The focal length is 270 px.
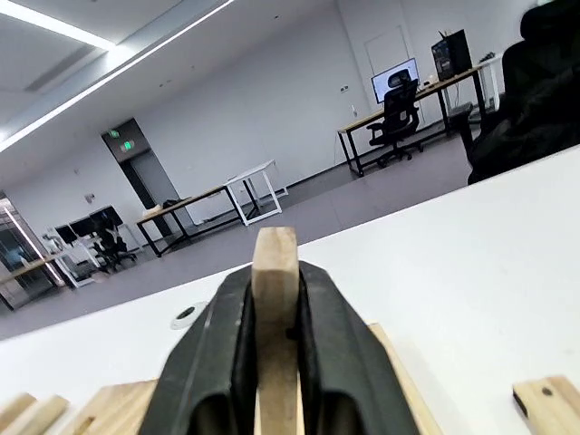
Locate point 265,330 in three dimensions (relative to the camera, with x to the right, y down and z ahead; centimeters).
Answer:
(-0.6, 2.5, 7.5)

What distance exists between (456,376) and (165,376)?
0.619 ft

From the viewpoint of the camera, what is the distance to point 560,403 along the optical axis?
0.13m

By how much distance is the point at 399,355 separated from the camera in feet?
0.68

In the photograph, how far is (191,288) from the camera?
49.4 cm

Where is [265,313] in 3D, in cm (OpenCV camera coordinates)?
(-0.6, 2.0, 7.4)

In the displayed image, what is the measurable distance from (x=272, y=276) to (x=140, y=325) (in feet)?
1.54

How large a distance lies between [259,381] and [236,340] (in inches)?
1.08

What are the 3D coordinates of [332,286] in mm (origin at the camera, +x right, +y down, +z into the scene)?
(12, 13, 74)

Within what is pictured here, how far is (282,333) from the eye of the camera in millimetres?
76

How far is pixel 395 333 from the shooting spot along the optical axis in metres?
0.23

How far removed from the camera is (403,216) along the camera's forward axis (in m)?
0.41

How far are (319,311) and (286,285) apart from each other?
11mm

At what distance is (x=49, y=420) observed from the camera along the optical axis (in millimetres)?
298

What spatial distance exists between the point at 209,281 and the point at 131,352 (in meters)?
0.15

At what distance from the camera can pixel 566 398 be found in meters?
0.13

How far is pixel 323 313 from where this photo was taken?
0.07 metres
